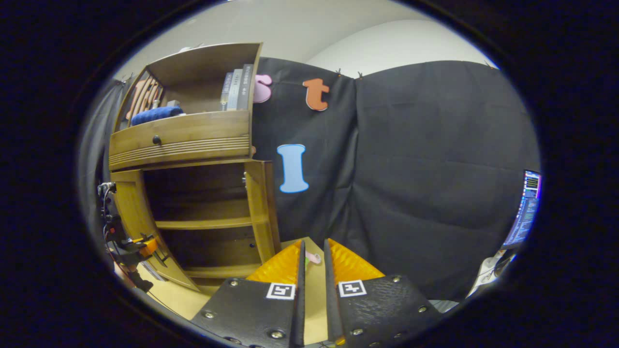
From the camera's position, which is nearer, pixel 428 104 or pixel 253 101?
pixel 428 104

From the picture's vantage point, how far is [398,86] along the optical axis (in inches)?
27.99

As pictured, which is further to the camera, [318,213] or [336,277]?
[318,213]

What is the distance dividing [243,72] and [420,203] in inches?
42.55

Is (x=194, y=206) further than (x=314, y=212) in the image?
No

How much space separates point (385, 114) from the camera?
828 mm

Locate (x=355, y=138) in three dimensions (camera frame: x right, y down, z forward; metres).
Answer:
(0.324, -0.317, 1.053)

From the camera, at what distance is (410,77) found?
2.023 ft

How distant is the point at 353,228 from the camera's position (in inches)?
42.47

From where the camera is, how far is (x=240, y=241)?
0.734 meters

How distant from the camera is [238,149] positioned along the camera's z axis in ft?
1.267

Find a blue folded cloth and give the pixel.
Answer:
(157, 115)

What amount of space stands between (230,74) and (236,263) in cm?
93.2

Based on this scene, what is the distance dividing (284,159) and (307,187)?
249 mm

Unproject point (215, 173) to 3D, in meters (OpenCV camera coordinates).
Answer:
(-0.475, -0.026, 0.675)

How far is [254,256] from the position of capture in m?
0.615

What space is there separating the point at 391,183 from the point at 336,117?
2.076 feet

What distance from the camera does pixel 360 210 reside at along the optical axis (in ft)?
3.318
